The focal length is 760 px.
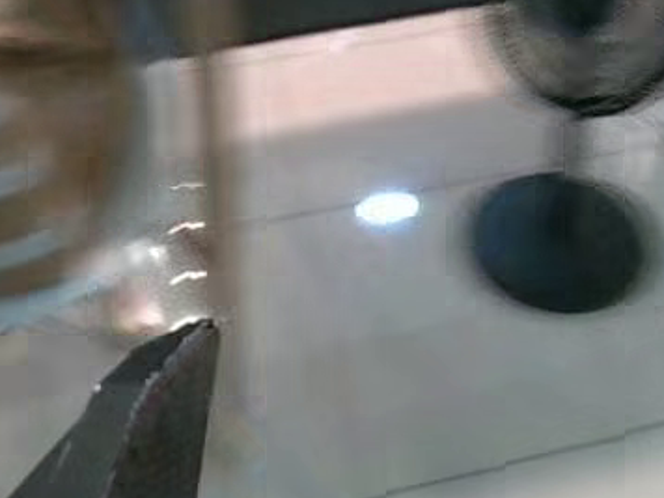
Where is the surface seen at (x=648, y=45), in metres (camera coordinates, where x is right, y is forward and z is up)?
(0.402, 0.937, 0.259)

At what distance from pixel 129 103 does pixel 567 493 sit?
685 mm

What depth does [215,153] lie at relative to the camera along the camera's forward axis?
87.0 cm

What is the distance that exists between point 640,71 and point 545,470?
1.709 ft

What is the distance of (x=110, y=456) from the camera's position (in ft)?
0.256

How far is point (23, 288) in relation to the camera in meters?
0.668

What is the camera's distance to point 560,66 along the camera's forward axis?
37.59 inches

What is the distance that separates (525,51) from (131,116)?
19.14 inches

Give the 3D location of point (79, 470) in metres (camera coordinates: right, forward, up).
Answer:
(-0.025, 0.077, -0.022)

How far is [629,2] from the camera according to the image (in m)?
0.921

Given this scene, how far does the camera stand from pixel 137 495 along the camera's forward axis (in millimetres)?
81

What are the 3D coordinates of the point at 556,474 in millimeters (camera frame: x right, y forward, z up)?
(281, 934, -282)

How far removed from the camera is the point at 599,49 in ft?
3.095

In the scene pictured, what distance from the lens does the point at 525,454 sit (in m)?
0.959

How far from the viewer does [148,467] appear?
0.278 feet
